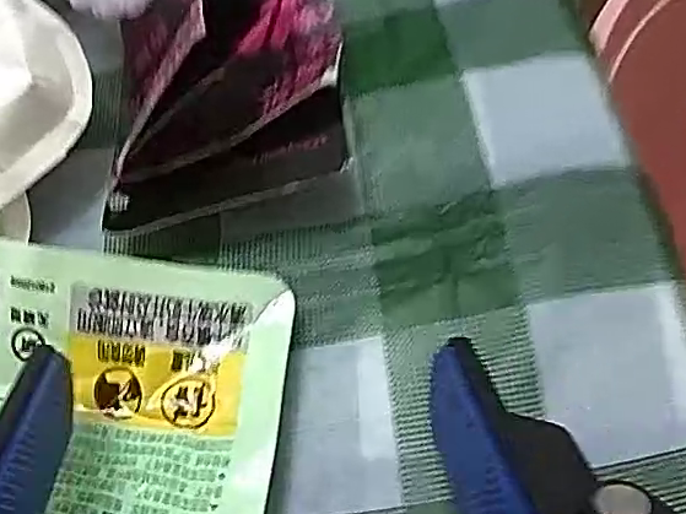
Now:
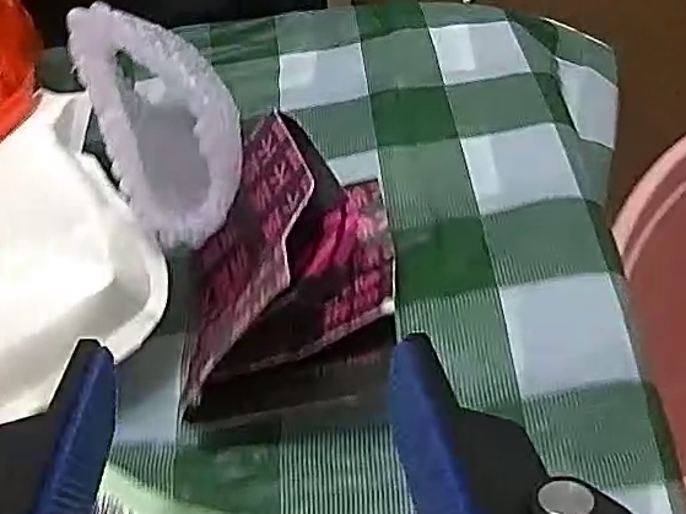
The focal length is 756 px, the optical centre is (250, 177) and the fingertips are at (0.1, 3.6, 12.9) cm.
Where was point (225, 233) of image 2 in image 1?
[152, 22]
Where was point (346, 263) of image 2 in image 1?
[285, 45]
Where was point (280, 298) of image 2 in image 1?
[208, 75]
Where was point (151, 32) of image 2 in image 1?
out of view
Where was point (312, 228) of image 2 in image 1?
[246, 12]
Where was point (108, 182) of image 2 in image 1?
out of view
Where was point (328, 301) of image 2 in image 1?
[266, 87]
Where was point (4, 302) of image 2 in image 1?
out of view
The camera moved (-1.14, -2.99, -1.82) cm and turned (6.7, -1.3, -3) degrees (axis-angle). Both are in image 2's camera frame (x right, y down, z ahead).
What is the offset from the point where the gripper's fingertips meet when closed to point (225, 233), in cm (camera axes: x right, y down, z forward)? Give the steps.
Match in image 1: (152, 22)
Lens distortion: small
Corrected for the turn = (152, 22) rotated by (-6.7, 1.3, 3) degrees = (177, 108)
Disparity in y = 108 - 233 = -125 px
Pixels from centre = 108 - 177 = -69 px
Depth = (focal length * move down - pixels from centre * move ahead) / disparity = (756 * (-2.99) - (-69) * (-1.82)) / (-125) = (-2260.44 - 125.58) / (-125) = -2386.02 / (-125) = 19.1 cm
Right of the camera = (x - centre x) * depth / focal length = (225 - 250) * 19.1 / 756 = -0.6 cm
Down from the camera = (y - centre y) * depth / focal length = (233 - 177) * 19.1 / 756 = 1.4 cm
From the fingertips = (right, down, depth) - fingertips = (-0.6, 1.4, 19.1) - (0.1, 3.6, 12.9) = (-0.7, -2.2, 6.2) cm
Between the fingers? no
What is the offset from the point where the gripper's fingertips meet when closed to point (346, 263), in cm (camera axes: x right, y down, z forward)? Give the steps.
Match in image 1: (285, 45)
Lens distortion: small
Corrected for the turn = (285, 45) rotated by (-6.7, 1.3, 3) degrees = (306, 137)
Disparity in y = 137 - 263 = -126 px
Pixels from centre = 137 - 177 = -40 px
Depth = (focal length * move down - pixels from centre * move ahead) / disparity = (756 * (-2.99) - (-40) * (-1.82)) / (-126) = (-2260.44 - 72.8) / (-126) = -2333.24 / (-126) = 18.5 cm
Right of the camera = (x - centre x) * depth / focal length = (346 - 250) * 18.5 / 756 = 2.3 cm
Down from the camera = (y - centre y) * depth / focal length = (263 - 177) * 18.5 / 756 = 2.1 cm
From the fingertips = (right, down, depth) - fingertips = (2.3, 2.1, 18.5) - (0.1, 3.6, 12.9) = (2.2, -1.5, 5.6) cm
Between the fingers? no
